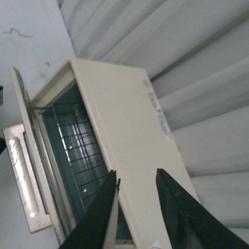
**What forward advance puts the fingertips level with the oven at pixel column 122, row 113? A rough figure will do.**
230 mm

